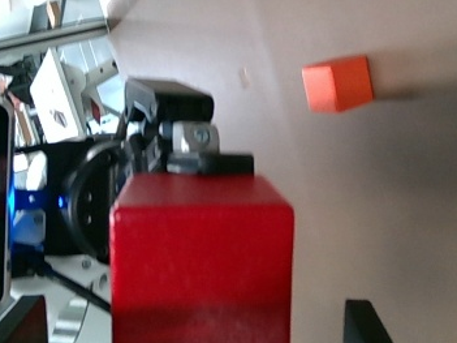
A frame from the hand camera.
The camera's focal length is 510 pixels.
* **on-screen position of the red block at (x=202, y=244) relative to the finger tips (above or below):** Above.
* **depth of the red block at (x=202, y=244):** 6.1 inches.
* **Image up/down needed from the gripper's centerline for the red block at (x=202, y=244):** Up.
